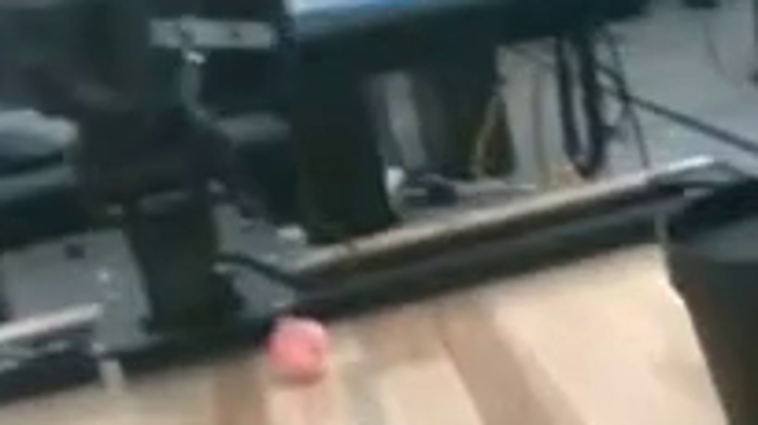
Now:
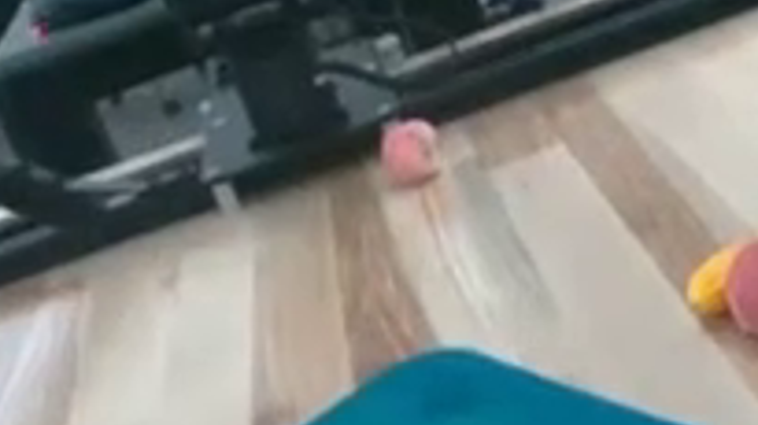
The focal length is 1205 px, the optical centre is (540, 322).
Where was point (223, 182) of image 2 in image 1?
[110, 359]
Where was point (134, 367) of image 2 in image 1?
out of view
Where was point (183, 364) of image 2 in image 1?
out of view
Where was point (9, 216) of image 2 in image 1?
out of view
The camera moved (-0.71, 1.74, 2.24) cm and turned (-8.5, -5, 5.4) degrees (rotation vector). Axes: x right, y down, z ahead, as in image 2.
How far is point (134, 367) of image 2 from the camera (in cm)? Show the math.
Match in image 1: out of view, so can't triangulate
Depth ≈ 56.4 cm
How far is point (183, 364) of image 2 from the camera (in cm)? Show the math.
Match in image 1: out of view, so can't triangulate
Depth ≈ 55.1 cm
